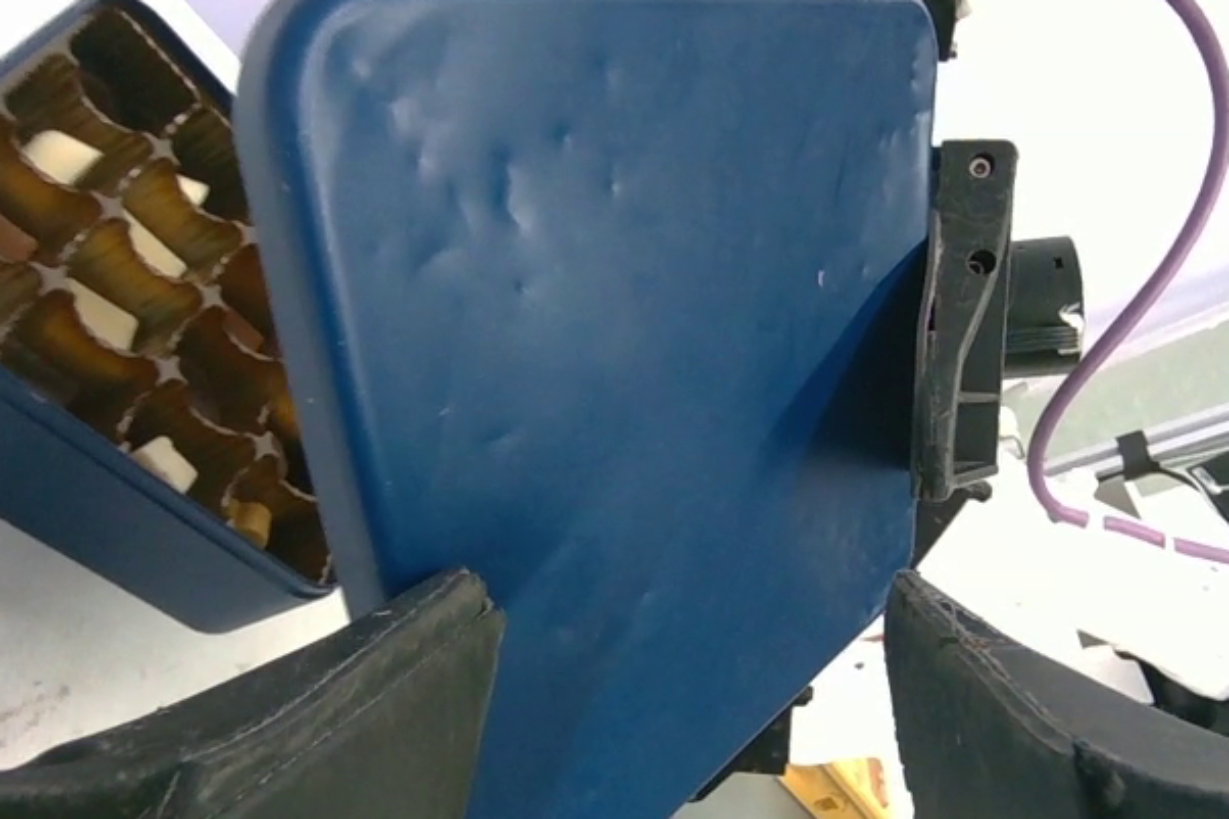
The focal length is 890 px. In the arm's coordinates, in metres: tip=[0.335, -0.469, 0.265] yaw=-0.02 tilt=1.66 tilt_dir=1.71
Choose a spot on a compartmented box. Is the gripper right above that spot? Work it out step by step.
Compartmented box: at (66, 368)
Going straight down, the gripper lands at: (536, 633)
Error right in the image ≈ -0.053 m
Error up in the image ≈ 0.144 m
Image right, in the arm's axes = (cos(yaw), sin(yaw)) = (cos(-0.02), sin(-0.02)) = (1.000, -0.020)
Image up, in the arm's axes = (-sin(yaw), cos(yaw)) = (0.020, 1.000)
Move = error right × image right + error up × image up = -0.053 × (1.000, -0.020) + 0.144 × (0.020, 1.000) = (-0.050, 0.145) m
New position = tip + move = (0.335, -0.469) + (-0.050, 0.145) = (0.285, -0.324) m
Length of the move = √((-0.050)² + 0.145²) = 0.153 m
Lined up (within 0.02 m)? 0.153 ≥ 0.02, so no
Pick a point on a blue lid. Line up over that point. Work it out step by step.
Blue lid: at (588, 176)
Going straight down, the gripper lands at: (536, 633)
Error right in the image ≈ -0.055 m, after correcting for the viewing angle (in raw pixels, the point is right of the landing spot)
Error up in the image ≈ 0.041 m
Image right, in the arm's axes = (cos(yaw), sin(yaw)) = (cos(-0.02), sin(-0.02)) = (1.000, -0.020)
Image up, in the arm's axes = (-sin(yaw), cos(yaw)) = (0.020, 1.000)
Move = error right × image right + error up × image up = -0.055 × (1.000, -0.020) + 0.041 × (0.020, 1.000) = (-0.054, 0.042) m
New position = tip + move = (0.335, -0.469) + (-0.054, 0.042) = (0.281, -0.427) m
Length of the move = √((-0.054)² + 0.042²) = 0.068 m
Already lined up (within 0.02 m)? 0.068 ≥ 0.02, so no
